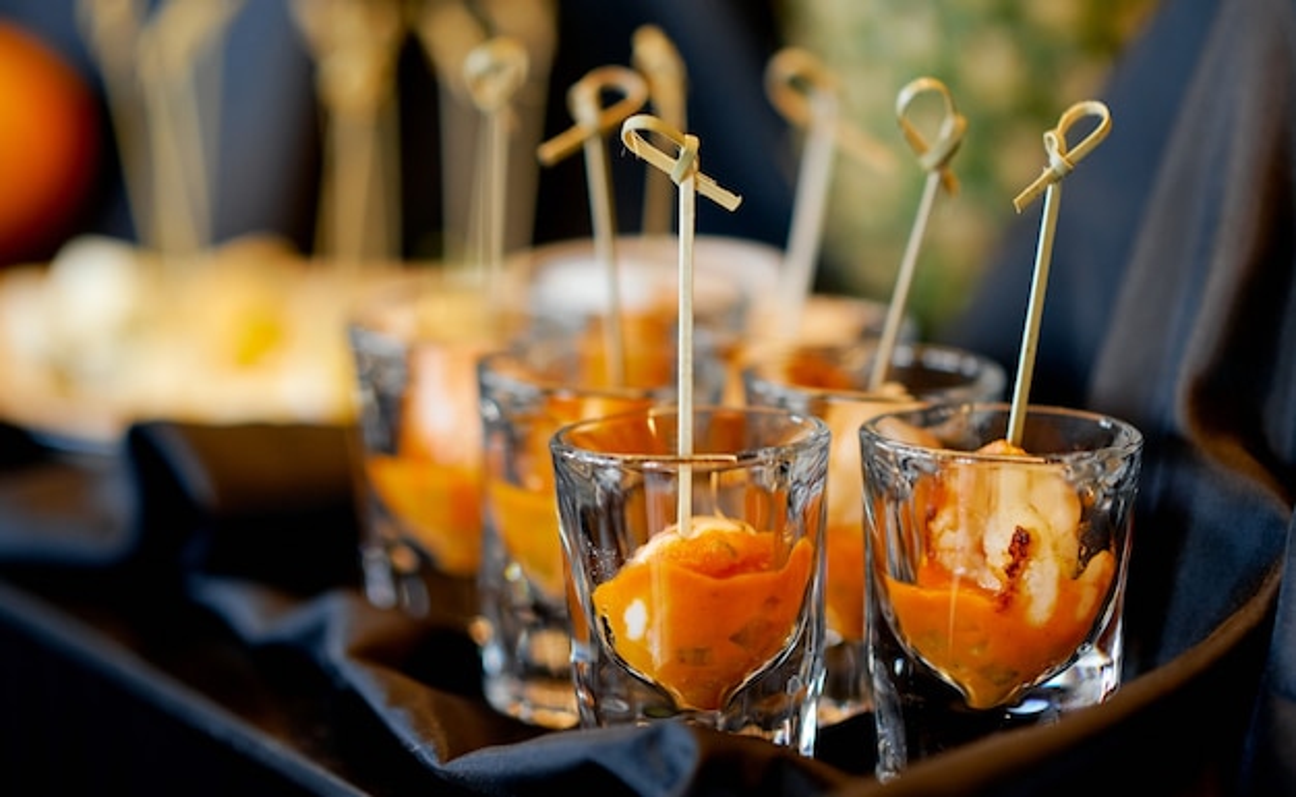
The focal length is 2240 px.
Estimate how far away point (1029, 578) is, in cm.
37.3
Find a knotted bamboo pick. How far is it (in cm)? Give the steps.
Location: (688, 222)
Endpoints: (671, 127), (688, 533)
Apparent size = sqrt((688 - 671)**2 + (533 - 127)**2) = 406 px
Actual size ~ 6.8 cm
Distance = focal length * actual size / apparent size = 2240 * 6.8 / 406 = 37.5 cm
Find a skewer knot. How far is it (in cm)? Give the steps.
Location: (818, 104)
Endpoints: (771, 58), (889, 170)
Apparent size = sqrt((889 - 771)**2 + (170 - 58)**2) = 163 px
Actual size ~ 3.5 cm
Distance = focal length * actual size / apparent size = 2240 * 3.5 / 163 = 48.1 cm
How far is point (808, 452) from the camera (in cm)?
38.5
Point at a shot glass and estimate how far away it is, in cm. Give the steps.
Location: (531, 502)
Endpoints: (502, 709), (593, 323)
Apparent size = sqrt((593 - 502)**2 + (709 - 323)**2) = 397 px
Actual size ~ 8.0 cm
Distance = focal length * actual size / apparent size = 2240 * 8.0 / 397 = 45.1 cm
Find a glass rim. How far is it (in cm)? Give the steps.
Location: (1003, 408)
Endpoints: (860, 429), (1141, 435)
Apparent size = sqrt((1141 - 860)**2 + (435 - 429)**2) = 281 px
Actual size ~ 4.8 cm
Distance = focal length * actual size / apparent size = 2240 * 4.8 / 281 = 38.3 cm
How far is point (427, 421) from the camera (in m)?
0.504
